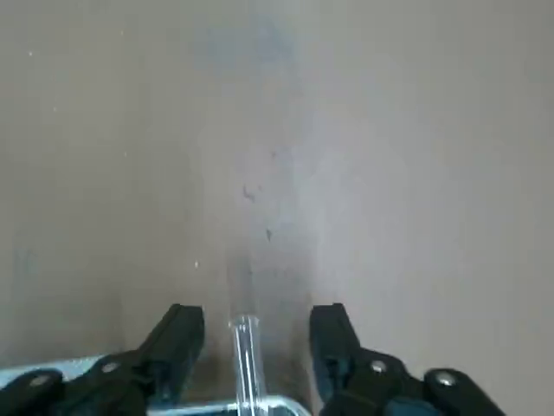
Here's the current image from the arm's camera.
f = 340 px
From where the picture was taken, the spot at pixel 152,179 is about 260 millimetres away.
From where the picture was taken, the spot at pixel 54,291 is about 247 millimetres away.
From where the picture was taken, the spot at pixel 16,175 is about 264 millimetres away.
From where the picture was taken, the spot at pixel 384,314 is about 238 millimetres away.
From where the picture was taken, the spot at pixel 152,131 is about 267 millimetres away.
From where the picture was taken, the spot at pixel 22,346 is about 241 millimetres away.
